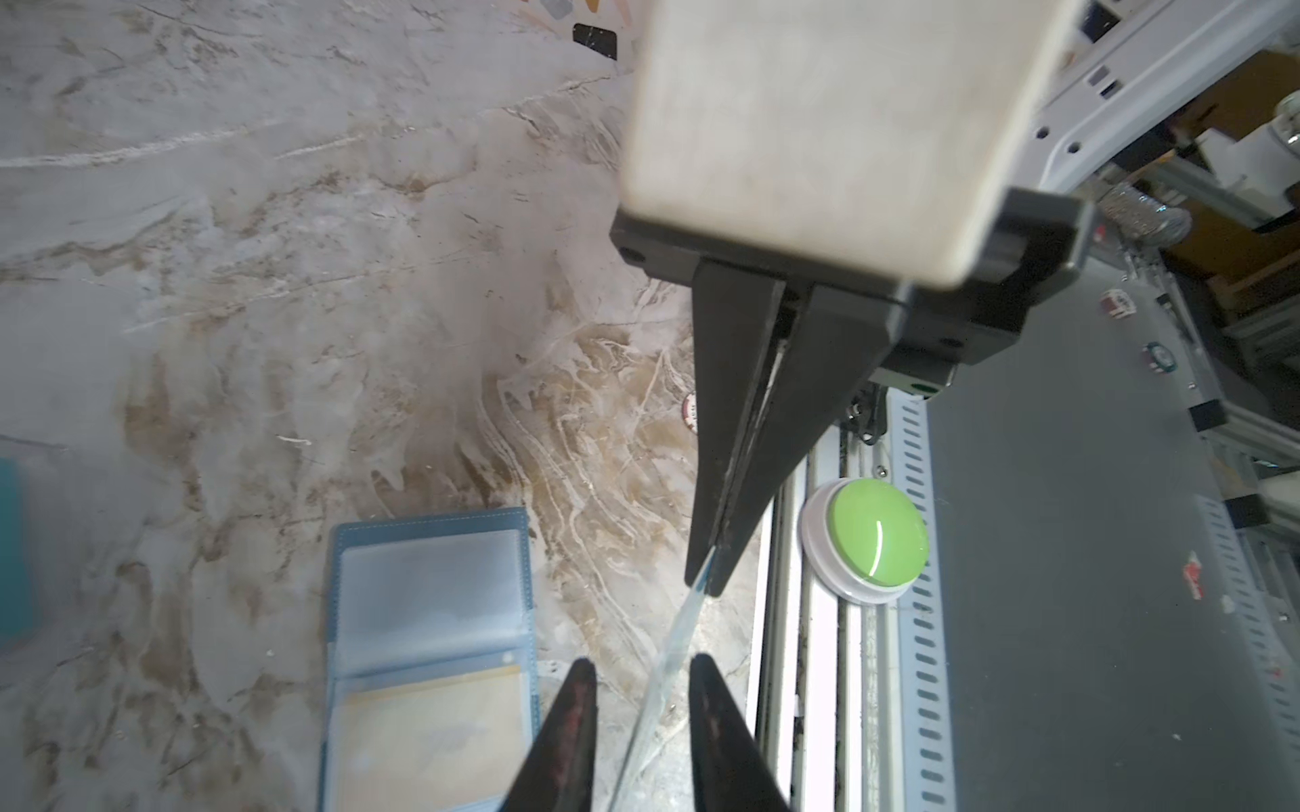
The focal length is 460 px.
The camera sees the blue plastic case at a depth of 9.4 in.
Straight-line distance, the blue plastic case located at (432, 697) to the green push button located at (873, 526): 11.4 in.
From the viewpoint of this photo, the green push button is 12.6 in away.
